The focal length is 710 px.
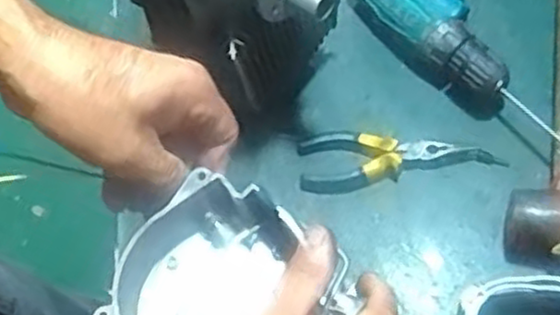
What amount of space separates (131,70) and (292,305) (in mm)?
152

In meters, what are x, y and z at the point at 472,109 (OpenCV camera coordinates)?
(0.178, -0.045, 0.649)

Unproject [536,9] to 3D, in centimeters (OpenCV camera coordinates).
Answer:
(25.0, -14.4, 68.2)

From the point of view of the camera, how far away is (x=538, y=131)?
0.620 metres

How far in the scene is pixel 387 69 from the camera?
67.9 centimetres

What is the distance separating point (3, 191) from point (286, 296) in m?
1.217

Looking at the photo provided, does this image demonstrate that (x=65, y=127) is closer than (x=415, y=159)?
Yes

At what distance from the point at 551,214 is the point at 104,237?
1.063 metres

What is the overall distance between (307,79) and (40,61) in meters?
0.349

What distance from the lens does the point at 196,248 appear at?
1.455 ft

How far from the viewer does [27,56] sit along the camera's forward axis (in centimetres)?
36.7

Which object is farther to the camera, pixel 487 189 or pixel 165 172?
pixel 487 189

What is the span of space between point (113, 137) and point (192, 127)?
50 millimetres

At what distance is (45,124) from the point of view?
37.7cm

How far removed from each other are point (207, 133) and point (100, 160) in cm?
6.5

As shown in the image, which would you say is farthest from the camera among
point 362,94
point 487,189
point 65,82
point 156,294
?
point 362,94

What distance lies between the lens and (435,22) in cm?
63.1

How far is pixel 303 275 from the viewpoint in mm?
361

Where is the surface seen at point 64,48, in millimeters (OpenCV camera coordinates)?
(-108, -54, 376)

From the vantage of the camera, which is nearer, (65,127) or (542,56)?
(65,127)

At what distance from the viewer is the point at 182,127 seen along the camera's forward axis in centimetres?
41.5

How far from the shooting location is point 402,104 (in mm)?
661

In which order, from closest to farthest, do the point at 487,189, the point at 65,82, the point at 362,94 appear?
the point at 65,82 → the point at 487,189 → the point at 362,94
